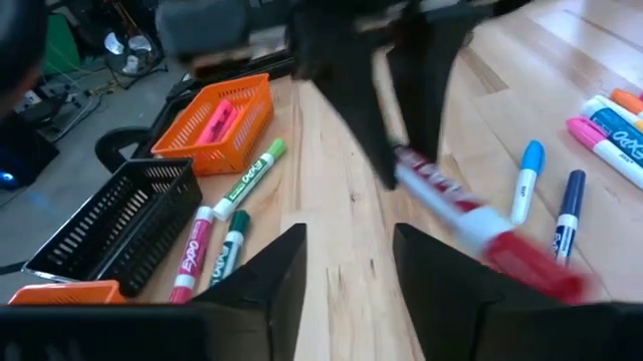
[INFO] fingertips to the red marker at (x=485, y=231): 42 mm.
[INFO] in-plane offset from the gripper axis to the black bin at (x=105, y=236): Left 259 mm, down 127 mm.
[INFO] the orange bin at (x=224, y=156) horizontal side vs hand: Left.
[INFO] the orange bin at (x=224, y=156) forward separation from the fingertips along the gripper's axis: 269 mm.
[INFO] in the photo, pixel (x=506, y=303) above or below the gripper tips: Below.
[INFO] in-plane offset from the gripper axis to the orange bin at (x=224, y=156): Left 126 mm, down 45 mm.
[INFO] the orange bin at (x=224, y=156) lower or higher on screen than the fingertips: Higher.
